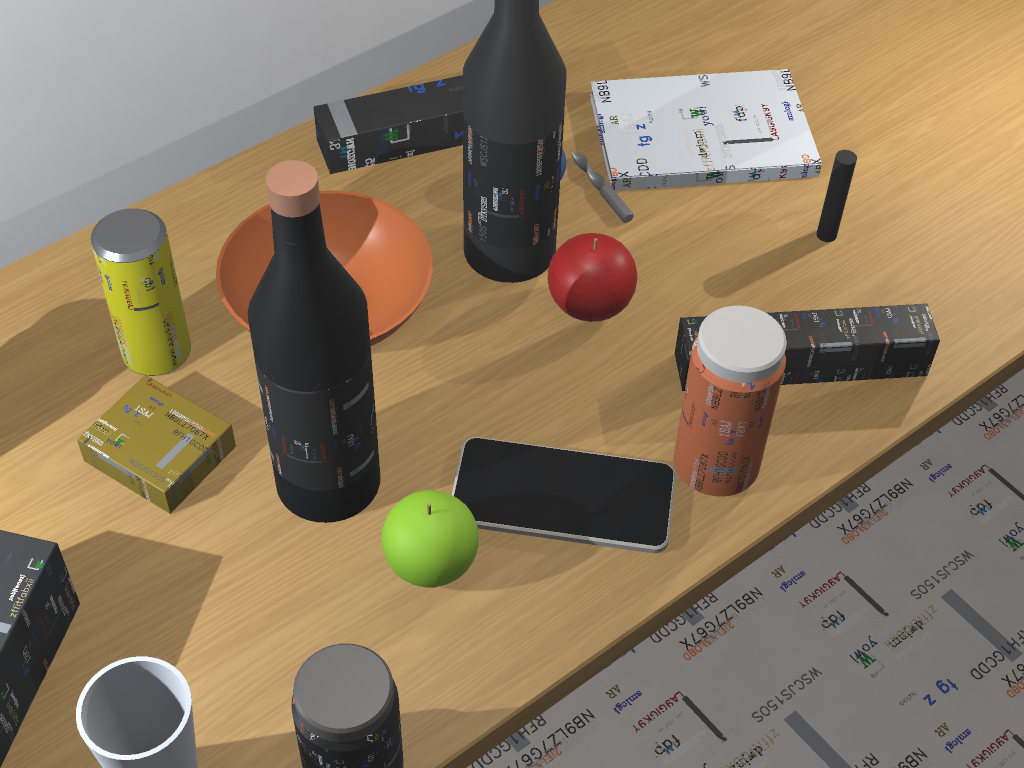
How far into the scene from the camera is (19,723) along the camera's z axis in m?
1.008

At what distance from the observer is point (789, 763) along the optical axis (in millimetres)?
1737

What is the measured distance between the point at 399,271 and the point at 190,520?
0.268m

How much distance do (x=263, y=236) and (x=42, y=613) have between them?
1.222 feet

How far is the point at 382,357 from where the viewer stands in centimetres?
121.2

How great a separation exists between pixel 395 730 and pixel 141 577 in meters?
0.252

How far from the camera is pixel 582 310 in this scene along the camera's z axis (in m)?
1.206

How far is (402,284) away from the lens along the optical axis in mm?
1239

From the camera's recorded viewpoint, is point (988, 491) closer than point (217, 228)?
No

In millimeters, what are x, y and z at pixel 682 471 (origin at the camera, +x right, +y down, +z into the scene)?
(123, 63, 1132)

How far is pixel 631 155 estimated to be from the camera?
4.392ft

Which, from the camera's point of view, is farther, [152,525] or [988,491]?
[988,491]

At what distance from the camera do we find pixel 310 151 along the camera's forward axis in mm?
1356

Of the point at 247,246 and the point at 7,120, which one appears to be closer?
the point at 247,246

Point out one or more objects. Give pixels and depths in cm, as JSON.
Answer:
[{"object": "cylinder", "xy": [836, 195], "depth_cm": 125.9}, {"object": "box", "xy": [157, 443], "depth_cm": 112.1}]

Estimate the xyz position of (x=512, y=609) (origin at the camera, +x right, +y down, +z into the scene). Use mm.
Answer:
(0, 155, 1074)

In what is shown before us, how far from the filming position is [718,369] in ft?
3.379

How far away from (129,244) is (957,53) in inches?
31.50
